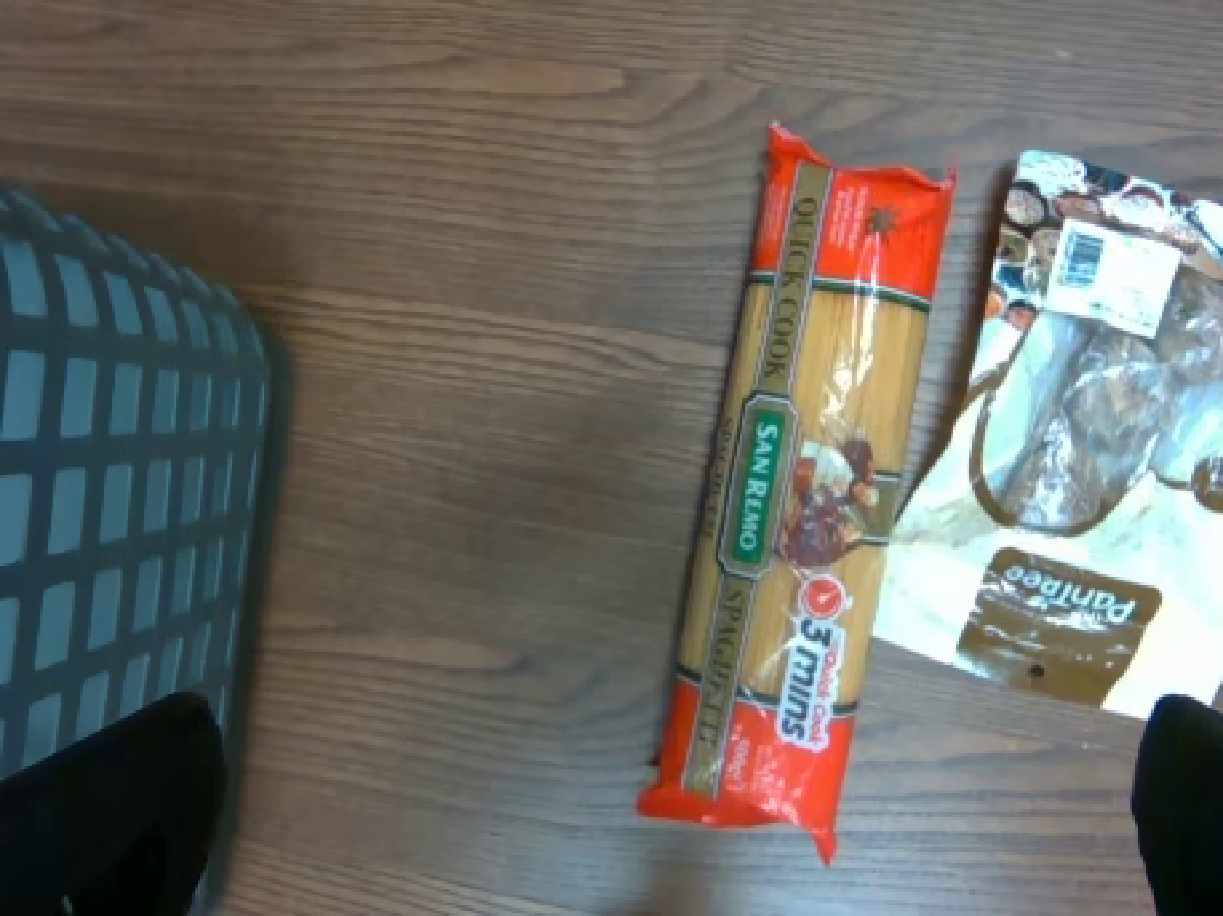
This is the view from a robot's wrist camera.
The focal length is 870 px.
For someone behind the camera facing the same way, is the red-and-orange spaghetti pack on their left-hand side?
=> no
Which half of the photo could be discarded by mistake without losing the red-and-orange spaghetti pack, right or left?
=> left
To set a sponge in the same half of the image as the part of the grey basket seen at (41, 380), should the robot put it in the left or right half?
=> left
